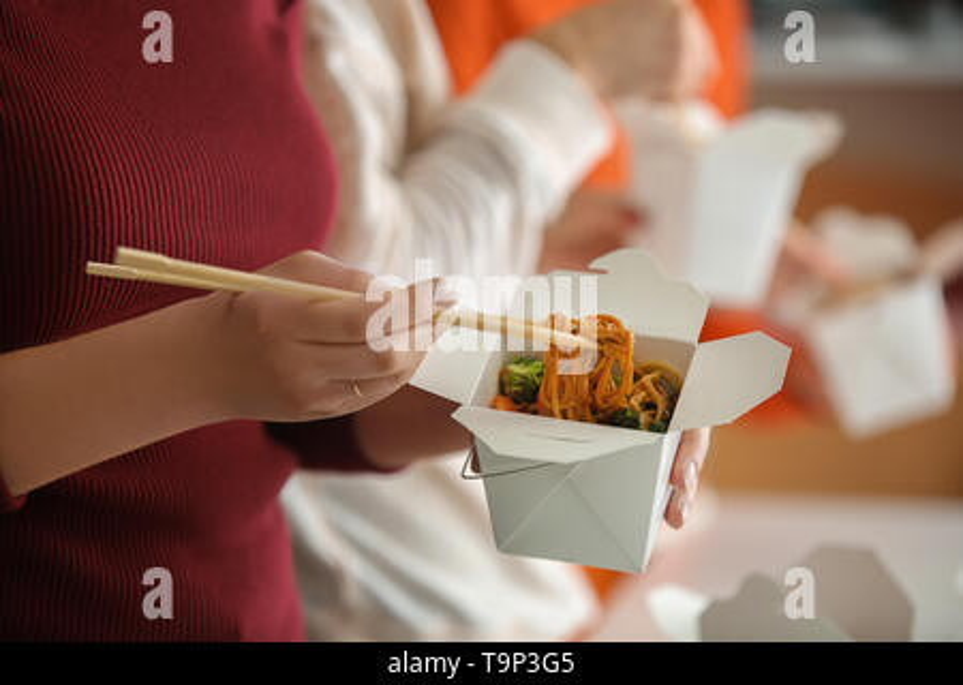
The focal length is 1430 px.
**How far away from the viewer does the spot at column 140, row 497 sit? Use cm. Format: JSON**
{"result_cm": 77.3}

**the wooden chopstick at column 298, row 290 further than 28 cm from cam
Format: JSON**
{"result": true}

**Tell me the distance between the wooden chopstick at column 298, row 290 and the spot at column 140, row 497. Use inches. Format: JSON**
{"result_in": 8.5}

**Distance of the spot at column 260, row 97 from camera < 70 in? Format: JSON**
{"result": true}

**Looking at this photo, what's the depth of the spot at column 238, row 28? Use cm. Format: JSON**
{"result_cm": 82.1}

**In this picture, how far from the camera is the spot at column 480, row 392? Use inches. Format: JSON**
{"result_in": 27.0}

